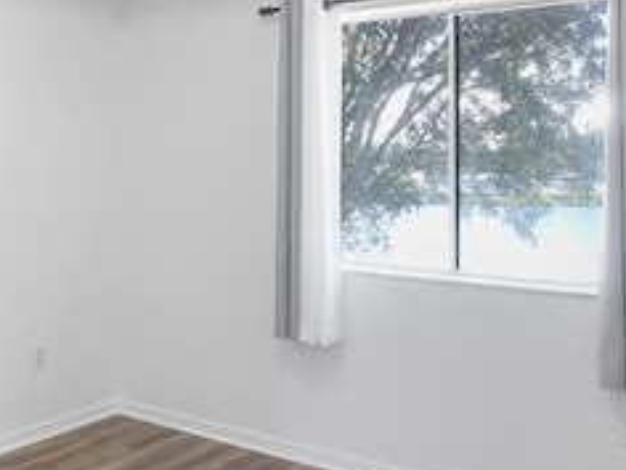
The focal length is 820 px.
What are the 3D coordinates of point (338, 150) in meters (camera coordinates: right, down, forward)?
(0.10, -0.39, 3.78)

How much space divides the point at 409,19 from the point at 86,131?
1.75 metres

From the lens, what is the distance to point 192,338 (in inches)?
167

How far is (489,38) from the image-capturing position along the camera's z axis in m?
3.49

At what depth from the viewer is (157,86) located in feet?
14.1

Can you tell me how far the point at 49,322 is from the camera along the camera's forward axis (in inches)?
160

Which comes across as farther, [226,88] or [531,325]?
[226,88]

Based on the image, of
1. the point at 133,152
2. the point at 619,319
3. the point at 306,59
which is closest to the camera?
the point at 619,319

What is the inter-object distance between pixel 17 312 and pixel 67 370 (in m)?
0.47

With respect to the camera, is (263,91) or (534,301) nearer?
(534,301)

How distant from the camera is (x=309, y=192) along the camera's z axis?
3.69 m

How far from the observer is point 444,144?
362 centimetres

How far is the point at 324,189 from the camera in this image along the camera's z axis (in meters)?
3.71

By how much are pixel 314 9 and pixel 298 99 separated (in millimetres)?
405

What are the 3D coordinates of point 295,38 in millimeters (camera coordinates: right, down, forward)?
(-92, -900, 3739)

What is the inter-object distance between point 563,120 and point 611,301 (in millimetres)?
746

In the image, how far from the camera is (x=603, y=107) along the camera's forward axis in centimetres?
326

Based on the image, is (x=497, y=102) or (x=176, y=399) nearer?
(x=497, y=102)

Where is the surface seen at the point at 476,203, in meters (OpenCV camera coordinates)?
(0.67, -0.14, 3.55)

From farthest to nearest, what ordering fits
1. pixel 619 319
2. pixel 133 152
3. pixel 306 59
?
pixel 133 152
pixel 306 59
pixel 619 319

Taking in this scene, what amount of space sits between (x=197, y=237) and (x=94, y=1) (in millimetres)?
1368

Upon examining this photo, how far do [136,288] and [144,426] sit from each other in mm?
739

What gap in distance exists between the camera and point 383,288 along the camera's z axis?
3672mm
